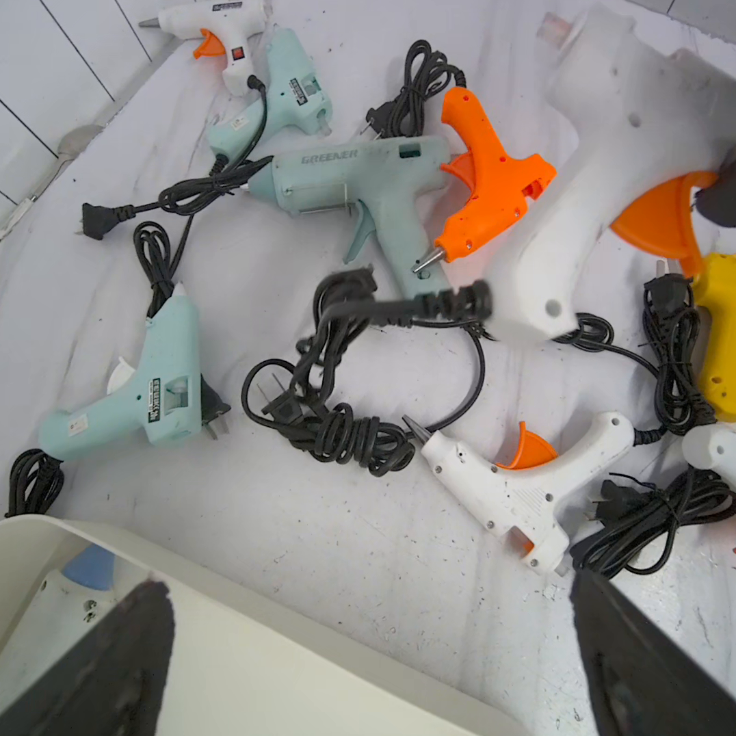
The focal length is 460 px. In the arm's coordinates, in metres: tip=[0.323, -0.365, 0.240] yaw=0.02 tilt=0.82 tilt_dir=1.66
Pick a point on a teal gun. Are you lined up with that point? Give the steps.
Teal gun: at (356, 191)
Spot straight below the gripper: (384, 541)
Error right in the picture: about -0.013 m
Error up in the picture: about 0.226 m
Picture right, in the arm's axes = (cos(yaw), sin(yaw)) = (cos(0.02), sin(0.02)) = (1.000, 0.020)
Picture up, in the arm's axes = (-sin(yaw), cos(yaw)) = (-0.020, 1.000)
Move = error right * picture right + error up * picture up = -0.013 * (1.000, 0.020) + 0.226 * (-0.020, 1.000) = (-0.018, 0.226) m
Goal = tip + move = (0.323, -0.365) + (-0.018, 0.226) = (0.305, -0.139) m
Distance to move = sqrt((-0.018)^2 + 0.226^2) = 0.227 m
Lined up (within 0.02 m)? 0.227 >= 0.02, so no
